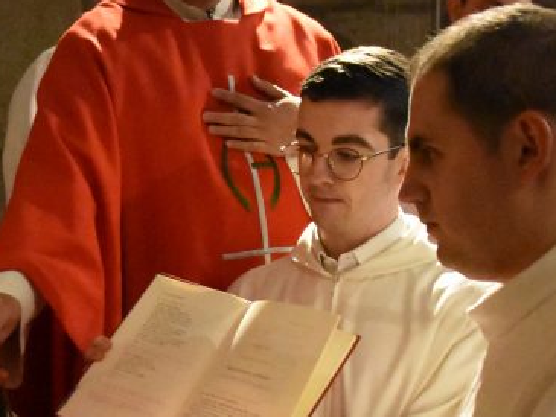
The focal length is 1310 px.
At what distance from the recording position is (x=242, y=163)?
3.16m

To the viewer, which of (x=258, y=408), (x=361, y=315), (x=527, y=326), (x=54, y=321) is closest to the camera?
(x=527, y=326)

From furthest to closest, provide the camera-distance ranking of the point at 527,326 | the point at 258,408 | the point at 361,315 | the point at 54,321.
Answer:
the point at 54,321 > the point at 361,315 > the point at 258,408 > the point at 527,326

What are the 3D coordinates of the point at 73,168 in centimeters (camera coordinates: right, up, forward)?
(-46, 9, 295)

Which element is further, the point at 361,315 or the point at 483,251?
the point at 361,315

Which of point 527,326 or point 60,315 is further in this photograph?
point 60,315

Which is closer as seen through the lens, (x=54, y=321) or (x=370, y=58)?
(x=370, y=58)

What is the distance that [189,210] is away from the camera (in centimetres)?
307

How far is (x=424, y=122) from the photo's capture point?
1.57m

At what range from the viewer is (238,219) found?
3112mm

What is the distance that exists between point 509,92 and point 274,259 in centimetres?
150

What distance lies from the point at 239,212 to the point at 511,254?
1581 mm

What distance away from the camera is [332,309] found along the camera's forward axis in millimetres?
2505

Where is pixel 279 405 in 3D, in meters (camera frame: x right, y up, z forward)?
(0.00, -0.31, 2.08)

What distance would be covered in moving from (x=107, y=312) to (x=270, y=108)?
0.61 metres

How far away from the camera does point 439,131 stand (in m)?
1.55

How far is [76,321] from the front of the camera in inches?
110

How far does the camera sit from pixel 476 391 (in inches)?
64.5

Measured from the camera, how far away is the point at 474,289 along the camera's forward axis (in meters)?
2.35

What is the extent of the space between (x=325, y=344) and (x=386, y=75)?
55 centimetres

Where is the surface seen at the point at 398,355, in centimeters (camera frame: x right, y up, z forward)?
(22, -27, 244)

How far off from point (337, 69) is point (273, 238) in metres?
0.85

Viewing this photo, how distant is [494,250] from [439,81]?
0.69 ft
